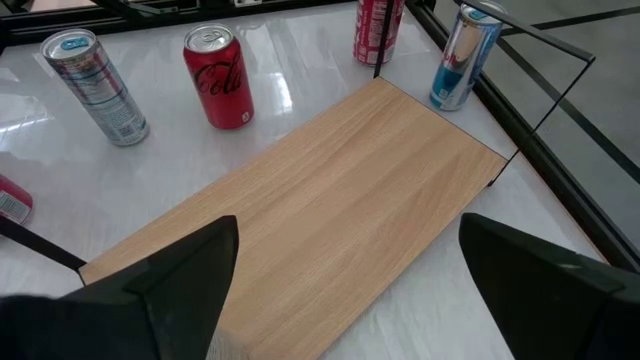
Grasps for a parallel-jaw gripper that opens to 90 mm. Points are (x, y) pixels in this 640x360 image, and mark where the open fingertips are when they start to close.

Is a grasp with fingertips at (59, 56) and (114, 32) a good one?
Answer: No

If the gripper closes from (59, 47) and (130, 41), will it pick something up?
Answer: No

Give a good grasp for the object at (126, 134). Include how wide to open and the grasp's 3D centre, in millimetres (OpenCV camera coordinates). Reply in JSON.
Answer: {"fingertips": [[49, 82], [118, 55]], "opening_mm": 76, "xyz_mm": [-262, -127, 362]}

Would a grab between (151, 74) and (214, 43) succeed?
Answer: No

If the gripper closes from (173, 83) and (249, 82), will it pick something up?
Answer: No

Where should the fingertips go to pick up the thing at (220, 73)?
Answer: [[180, 62], [249, 62]]

